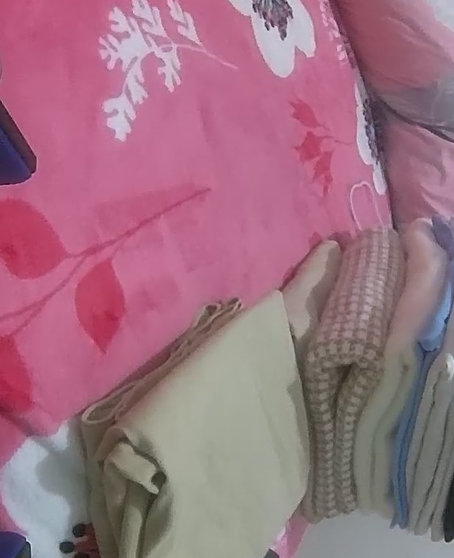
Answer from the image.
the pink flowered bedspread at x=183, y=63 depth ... 40.3 cm.
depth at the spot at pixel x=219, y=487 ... 35.2 cm.
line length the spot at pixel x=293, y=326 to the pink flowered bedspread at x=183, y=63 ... 24.1 cm.
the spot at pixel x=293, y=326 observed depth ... 48.6 cm.
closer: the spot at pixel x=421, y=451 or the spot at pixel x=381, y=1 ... The spot at pixel x=421, y=451.
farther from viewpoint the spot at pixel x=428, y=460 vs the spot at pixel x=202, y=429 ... The spot at pixel x=428, y=460.
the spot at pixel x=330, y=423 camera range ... 49.5 cm.
